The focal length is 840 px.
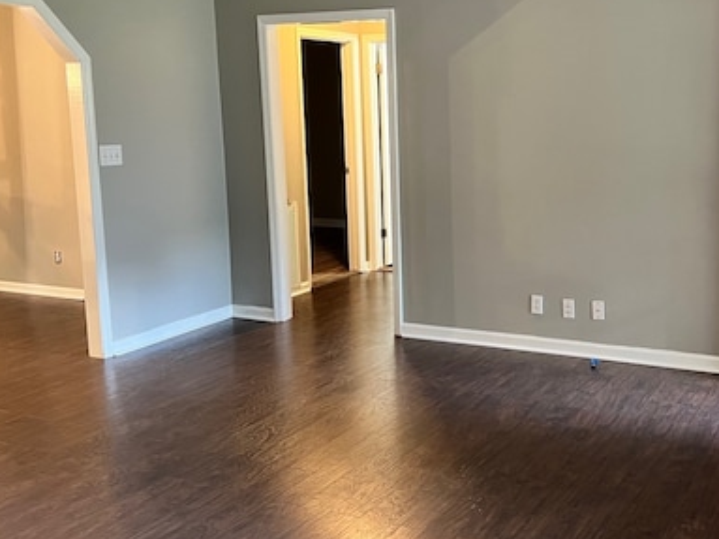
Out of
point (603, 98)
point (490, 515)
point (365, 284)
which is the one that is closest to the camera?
point (490, 515)

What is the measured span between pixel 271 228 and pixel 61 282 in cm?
219

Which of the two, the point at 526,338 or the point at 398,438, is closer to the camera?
the point at 398,438

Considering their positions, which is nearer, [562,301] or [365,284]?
[562,301]

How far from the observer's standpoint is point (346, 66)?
7.30m

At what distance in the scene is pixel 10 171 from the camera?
7.28 meters

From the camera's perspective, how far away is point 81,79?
507 cm

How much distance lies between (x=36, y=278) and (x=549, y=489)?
5.33 metres

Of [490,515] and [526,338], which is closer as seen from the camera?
[490,515]

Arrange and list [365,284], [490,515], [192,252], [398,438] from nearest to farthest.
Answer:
[490,515] < [398,438] < [192,252] < [365,284]

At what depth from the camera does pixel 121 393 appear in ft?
15.4

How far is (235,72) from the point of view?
19.4ft

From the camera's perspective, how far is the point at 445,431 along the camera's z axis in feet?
12.8

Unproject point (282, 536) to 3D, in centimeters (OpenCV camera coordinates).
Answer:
(-26, 93, 304)

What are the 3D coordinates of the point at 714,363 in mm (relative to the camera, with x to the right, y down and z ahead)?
(1952, 520, 4483)

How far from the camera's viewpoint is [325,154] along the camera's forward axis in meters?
9.71

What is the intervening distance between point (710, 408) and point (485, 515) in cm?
155

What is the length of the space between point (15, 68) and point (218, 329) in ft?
9.44

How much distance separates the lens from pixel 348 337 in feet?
18.4

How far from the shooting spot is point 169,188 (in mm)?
5713

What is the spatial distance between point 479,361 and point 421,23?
208 centimetres

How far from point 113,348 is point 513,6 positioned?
3174mm

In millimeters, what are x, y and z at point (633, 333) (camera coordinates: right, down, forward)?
(1570, 368, 4712)
